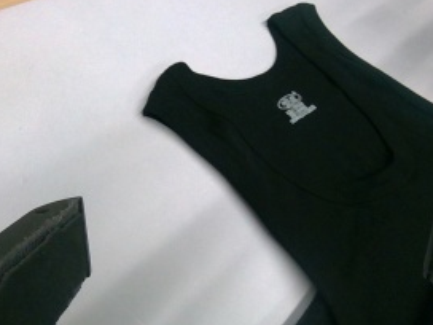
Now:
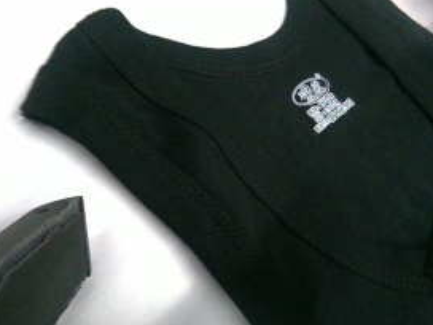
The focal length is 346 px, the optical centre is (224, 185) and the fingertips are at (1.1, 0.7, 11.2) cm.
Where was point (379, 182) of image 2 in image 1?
[329, 150]
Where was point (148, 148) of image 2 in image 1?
[202, 128]
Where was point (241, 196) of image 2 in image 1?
[249, 152]
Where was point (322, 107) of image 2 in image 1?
[295, 109]
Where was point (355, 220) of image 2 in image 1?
[313, 169]
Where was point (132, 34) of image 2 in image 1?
[192, 75]
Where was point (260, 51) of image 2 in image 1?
[259, 80]
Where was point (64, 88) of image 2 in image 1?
[161, 101]
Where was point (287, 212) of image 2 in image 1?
[274, 162]
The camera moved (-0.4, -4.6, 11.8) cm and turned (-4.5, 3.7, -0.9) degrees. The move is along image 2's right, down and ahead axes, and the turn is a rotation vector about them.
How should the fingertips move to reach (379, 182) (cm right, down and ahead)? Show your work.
Match in image 1: (329, 150)
Lens distortion: small
Without the rotation = (329, 150) rotated by (4.5, -3.7, 0.9) degrees = (307, 125)
Parallax in x = 307 - 379 = -72 px
Pixels from centre = 307 - 224 = 83 px
Depth = (focal length * move right - pixels from centre * move ahead) / parallax = (346 * (-0.4) - 83 * 11.8) / (-72) = (-138.4 - 979.4) / (-72) = -1117.8 / (-72) = 15.5 cm
Right of the camera = (x - centre x) * depth / focal length = (379 - 224) * 15.5 / 346 = 6.9 cm
Down from the camera = (y - centre y) * depth / focal length = (182 - 185) * 15.5 / 346 = -0.1 cm
Offset = (right, down, depth) - fingertips = (6.9, -0.1, 15.5) - (1.1, 0.7, 11.2) = (5.8, -0.8, 4.3) cm
Between the fingers? no
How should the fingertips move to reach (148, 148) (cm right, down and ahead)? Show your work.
Match in image 1: (202, 128)
Lens distortion: small
Without the rotation = (202, 128) rotated by (4.5, -3.7, 0.9) degrees = (180, 99)
Parallax in y = 99 - 148 = -49 px
Pixels from centre = 99 - 185 = -86 px
Depth = (focal length * move down - pixels from centre * move ahead) / parallax = (346 * (-4.6) - (-86) * 11.8) / (-49) = (-1591.6 - (-1014.8)) / (-49) = -576.8 / (-49) = 11.8 cm
Right of the camera = (x - centre x) * depth / focal length = (148 - 224) * 11.8 / 346 = -2.6 cm
Down from the camera = (y - centre y) * depth / focal length = (148 - 185) * 11.8 / 346 = -1.3 cm
Offset = (right, down, depth) - fingertips = (-2.6, -1.3, 11.8) - (1.1, 0.7, 11.2) = (-3.7, -2.0, 0.6) cm
Between the fingers? maybe
